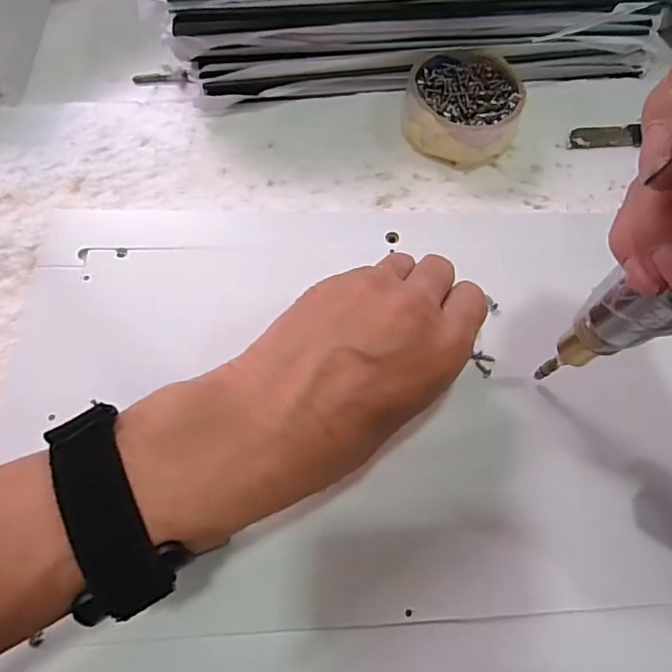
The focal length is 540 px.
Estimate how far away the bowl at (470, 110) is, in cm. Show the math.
Opposite edges: (402, 109), (523, 109)
Physical size: about 8.9 cm
Apparent size = 523 - 402 = 121 px
Distance = focal length * physical size / apparent size = 540 * 8.9 / 121 = 39.7 cm
